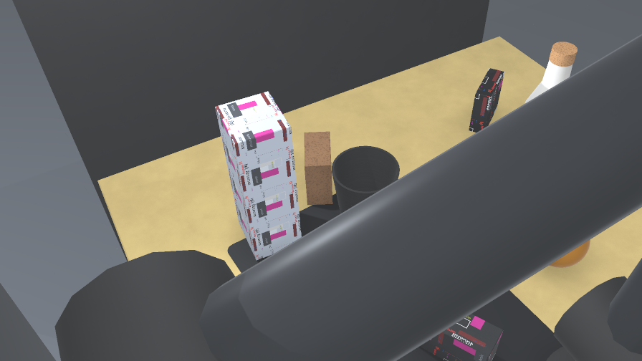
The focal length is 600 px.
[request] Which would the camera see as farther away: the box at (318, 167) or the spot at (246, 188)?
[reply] The box at (318, 167).
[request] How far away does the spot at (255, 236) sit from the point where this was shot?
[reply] 78 centimetres.
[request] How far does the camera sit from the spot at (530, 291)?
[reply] 77 centimetres.
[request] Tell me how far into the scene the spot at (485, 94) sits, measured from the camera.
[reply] 94 centimetres.
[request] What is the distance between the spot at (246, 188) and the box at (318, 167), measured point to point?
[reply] 14 centimetres.
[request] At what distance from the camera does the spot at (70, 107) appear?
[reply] 91 centimetres.
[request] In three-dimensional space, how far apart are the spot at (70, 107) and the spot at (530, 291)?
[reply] 71 centimetres.
